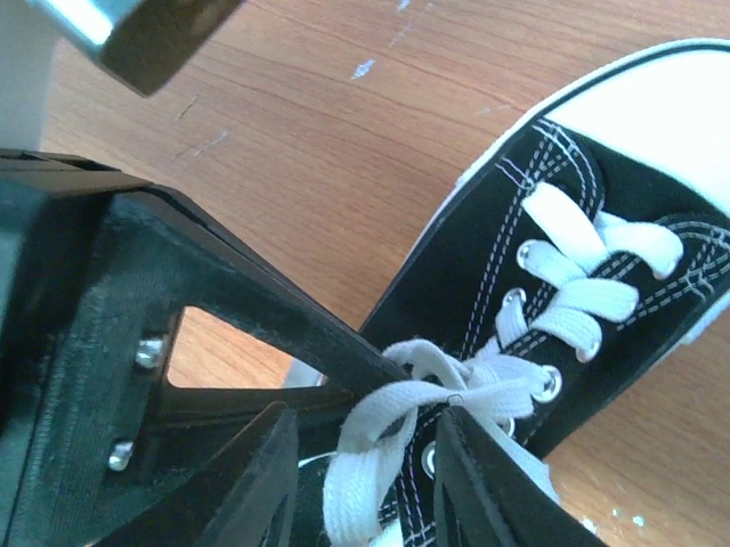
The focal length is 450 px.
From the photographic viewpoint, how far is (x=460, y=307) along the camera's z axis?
0.149 meters

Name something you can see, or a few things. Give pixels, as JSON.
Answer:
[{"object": "lace strand", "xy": [388, 422]}]

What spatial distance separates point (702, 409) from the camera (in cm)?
14.9

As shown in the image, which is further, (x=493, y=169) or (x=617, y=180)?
(x=493, y=169)

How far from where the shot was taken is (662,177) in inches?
5.04

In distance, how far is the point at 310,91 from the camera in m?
0.219

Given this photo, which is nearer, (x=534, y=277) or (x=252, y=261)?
(x=252, y=261)

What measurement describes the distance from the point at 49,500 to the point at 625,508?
163mm

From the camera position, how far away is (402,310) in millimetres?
155

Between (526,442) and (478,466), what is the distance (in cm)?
6.7

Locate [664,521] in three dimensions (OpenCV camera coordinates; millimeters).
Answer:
(98, 81, 145)

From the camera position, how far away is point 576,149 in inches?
5.48

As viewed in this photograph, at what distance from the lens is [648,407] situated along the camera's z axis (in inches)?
6.01

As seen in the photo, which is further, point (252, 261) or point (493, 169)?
point (493, 169)

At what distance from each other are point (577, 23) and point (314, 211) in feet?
0.461

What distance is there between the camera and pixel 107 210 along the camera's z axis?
68mm

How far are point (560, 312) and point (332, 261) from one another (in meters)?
0.103

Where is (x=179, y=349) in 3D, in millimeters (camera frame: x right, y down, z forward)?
(-85, 35, 204)
